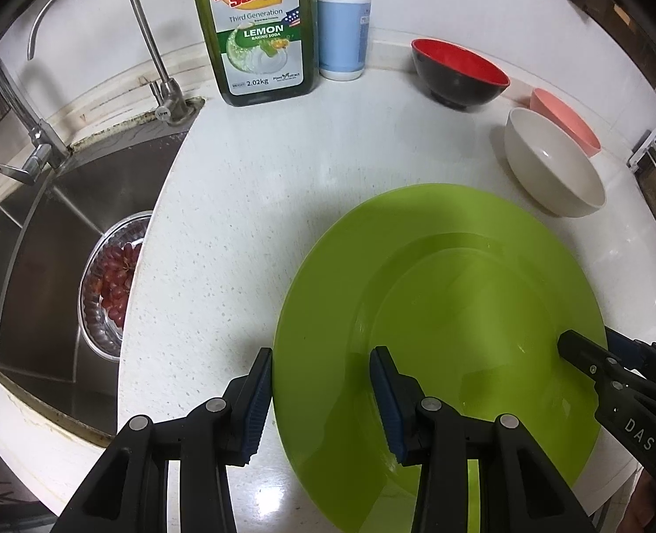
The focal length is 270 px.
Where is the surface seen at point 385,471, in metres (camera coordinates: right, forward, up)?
(0.027, 0.093, -0.091)

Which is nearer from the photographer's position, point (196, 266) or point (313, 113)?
point (196, 266)

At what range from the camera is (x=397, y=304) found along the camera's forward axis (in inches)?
5.43

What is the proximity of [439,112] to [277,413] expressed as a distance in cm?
31.7

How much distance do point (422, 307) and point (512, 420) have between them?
0.08 meters

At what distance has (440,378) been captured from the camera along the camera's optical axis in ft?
0.41

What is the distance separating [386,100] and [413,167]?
0.11 m

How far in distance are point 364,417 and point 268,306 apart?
0.08m

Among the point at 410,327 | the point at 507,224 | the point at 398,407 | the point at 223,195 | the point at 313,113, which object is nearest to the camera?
the point at 398,407

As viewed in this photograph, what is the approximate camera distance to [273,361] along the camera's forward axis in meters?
0.11

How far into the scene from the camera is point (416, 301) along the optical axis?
140mm

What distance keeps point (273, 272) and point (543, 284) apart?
0.599 feet

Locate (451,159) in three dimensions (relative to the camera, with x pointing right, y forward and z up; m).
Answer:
(0.113, 0.216, 0.099)

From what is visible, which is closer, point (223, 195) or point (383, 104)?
point (223, 195)

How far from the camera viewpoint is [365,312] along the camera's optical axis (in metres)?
0.13

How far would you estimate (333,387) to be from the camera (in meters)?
0.11

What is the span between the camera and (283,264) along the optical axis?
16.9 centimetres

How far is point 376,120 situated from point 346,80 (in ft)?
0.30

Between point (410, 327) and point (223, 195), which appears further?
point (223, 195)

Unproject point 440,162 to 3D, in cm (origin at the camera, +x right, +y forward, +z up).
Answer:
(10.0, 21.3, 9.3)

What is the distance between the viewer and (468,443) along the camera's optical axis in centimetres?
6.1

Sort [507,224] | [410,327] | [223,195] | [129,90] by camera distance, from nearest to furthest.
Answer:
[410,327] → [507,224] → [223,195] → [129,90]

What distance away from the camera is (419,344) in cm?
13.1
